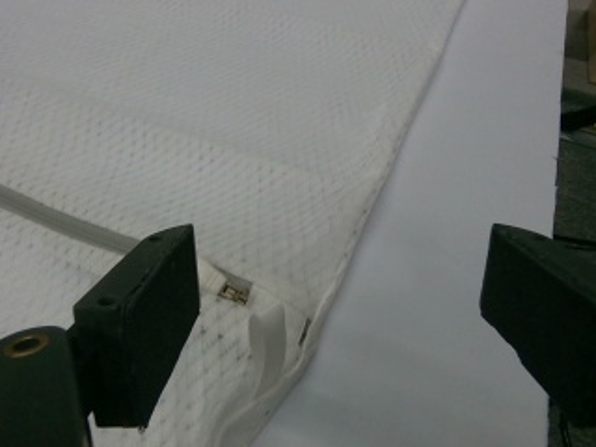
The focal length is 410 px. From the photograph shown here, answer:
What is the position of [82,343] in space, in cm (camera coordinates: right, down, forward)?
(-3.5, 1.9, 6.6)

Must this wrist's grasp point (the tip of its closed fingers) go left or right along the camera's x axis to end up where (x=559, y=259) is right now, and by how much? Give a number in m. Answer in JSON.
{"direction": "right", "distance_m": 0.040}

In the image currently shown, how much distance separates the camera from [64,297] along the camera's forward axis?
0.17 meters

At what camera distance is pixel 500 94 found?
0.859 feet

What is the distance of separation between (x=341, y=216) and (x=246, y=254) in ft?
0.16

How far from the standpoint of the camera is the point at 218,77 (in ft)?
0.86

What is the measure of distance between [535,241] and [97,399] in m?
0.09

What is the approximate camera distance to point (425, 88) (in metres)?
0.26

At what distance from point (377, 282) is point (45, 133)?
0.20 metres

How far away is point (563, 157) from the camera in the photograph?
1.12 m

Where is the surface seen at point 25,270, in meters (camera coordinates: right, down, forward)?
(-0.117, 0.020, 0.176)

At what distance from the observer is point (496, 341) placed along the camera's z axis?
161 millimetres

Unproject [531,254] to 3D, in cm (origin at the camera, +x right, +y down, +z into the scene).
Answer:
(4.7, 0.6, 8.1)

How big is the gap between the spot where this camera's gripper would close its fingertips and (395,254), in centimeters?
8.1

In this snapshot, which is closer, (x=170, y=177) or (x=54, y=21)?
(x=170, y=177)

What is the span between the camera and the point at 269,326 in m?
0.16

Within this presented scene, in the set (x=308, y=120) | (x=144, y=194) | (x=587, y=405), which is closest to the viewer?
(x=587, y=405)

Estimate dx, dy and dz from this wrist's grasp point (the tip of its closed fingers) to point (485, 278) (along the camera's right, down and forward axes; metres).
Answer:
(0.034, 0.007, -0.016)

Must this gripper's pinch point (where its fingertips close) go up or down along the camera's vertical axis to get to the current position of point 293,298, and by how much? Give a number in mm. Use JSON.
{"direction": "down", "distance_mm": 25}

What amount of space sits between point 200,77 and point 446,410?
0.23 m

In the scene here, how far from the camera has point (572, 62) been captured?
1382 millimetres

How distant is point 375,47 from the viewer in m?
0.29

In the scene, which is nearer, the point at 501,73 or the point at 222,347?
the point at 222,347

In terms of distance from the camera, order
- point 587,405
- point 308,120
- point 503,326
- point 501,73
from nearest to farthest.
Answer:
point 587,405, point 503,326, point 308,120, point 501,73

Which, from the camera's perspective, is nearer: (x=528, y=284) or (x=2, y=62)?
(x=528, y=284)

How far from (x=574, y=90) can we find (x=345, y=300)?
1494 millimetres

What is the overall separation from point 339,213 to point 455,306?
0.07m
